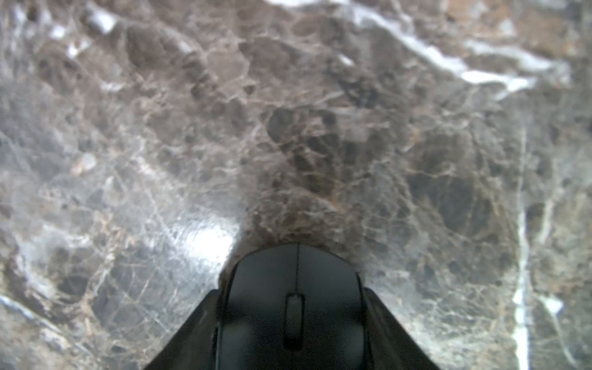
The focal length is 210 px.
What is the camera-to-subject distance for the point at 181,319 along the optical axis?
0.325 ft

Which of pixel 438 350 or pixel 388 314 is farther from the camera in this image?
pixel 438 350

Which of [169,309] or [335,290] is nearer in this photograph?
[335,290]

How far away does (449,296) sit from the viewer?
0.092 metres

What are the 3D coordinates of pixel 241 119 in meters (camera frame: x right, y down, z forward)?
(-0.019, -0.022, 0.082)

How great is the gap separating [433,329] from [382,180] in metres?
0.071

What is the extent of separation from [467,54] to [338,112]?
0.164ft

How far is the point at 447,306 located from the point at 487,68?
9.3 centimetres

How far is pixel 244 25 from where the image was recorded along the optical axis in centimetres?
7.7

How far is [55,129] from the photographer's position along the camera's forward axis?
0.085m

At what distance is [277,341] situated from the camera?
7.2cm

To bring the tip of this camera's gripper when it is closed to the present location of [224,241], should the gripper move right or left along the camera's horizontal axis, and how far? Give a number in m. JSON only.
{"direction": "left", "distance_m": 0.029}

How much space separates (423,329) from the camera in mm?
95

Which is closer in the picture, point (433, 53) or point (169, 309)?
point (433, 53)

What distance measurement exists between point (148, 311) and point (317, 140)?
10.9 cm

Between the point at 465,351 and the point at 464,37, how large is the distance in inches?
4.96

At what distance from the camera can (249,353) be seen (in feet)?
0.235

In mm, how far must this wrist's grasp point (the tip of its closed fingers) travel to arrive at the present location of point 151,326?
69

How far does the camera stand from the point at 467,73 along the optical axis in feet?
0.251

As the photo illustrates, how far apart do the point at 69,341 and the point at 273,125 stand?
14.3cm

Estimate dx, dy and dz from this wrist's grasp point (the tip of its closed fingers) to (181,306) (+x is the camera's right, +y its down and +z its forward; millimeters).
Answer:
(-52, 6, 2)

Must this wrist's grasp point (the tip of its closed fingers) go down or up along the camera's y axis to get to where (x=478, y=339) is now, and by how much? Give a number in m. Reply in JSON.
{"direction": "down", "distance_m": 0.019}

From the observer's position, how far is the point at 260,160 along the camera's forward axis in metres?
0.085

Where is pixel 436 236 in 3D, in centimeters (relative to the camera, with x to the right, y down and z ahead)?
(6.2, 2.3, 8.7)

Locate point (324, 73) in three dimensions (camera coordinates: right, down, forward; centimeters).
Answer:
(1.3, -3.7, 7.8)
